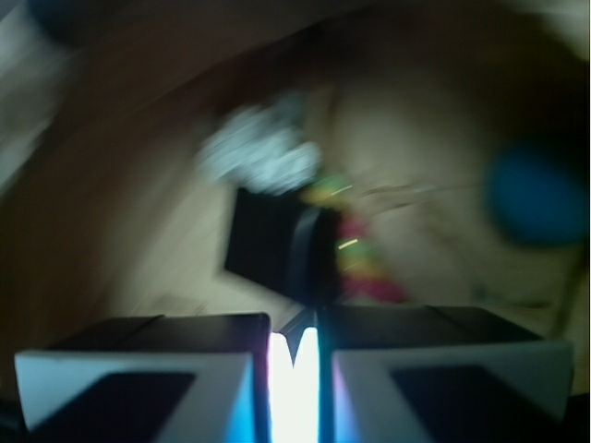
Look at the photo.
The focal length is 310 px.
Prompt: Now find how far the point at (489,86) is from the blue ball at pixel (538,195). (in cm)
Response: Approximately 4.9 centimeters

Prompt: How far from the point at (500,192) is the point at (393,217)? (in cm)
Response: Approximately 4.3 centimeters

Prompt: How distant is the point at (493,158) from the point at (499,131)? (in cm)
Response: Approximately 1.2 centimeters

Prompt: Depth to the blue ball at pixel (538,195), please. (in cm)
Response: Approximately 11.4 centimeters

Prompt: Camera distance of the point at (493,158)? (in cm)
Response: Approximately 11.9 centimeters

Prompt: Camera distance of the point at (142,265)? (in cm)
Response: Approximately 15.1 centimeters

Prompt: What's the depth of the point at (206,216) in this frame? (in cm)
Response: Approximately 14.4 centimeters

